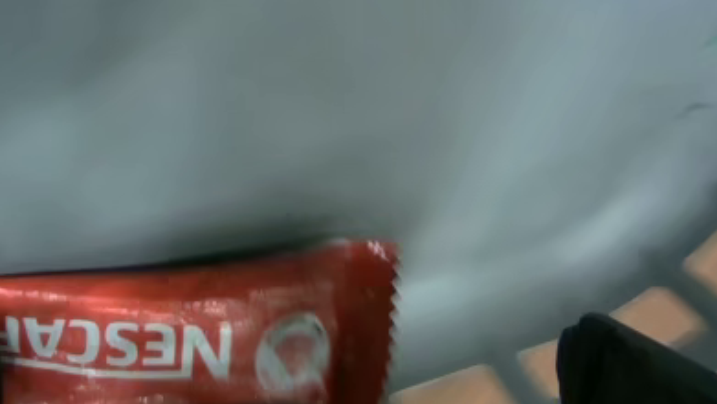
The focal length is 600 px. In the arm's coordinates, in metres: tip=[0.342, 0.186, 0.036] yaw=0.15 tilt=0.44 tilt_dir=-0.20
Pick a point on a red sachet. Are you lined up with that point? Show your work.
Red sachet: pixel (158, 342)
Where the gripper would land: (258, 298)
Error right in the picture ≈ -0.018 m
Error up in the picture ≈ -0.003 m
Picture right, in the arm's axes = (cos(yaw), sin(yaw)) = (cos(0.15), sin(0.15)) = (0.989, 0.149)
Picture up, in the arm's axes = (-sin(yaw), cos(yaw)) = (-0.149, 0.989)
Move = error right · picture right + error up · picture up = -0.018 · (0.989, 0.149) + (-0.003) · (-0.149, 0.989) = (-0.017, -0.006) m
New position = tip + move = (0.342, 0.186) + (-0.017, -0.006) = (0.325, 0.180) m
Length of the move = √((-0.017)² + (-0.006)²) = 0.018 m
Lined up (within 0.02 m)? 0.018 < 0.02, so yes
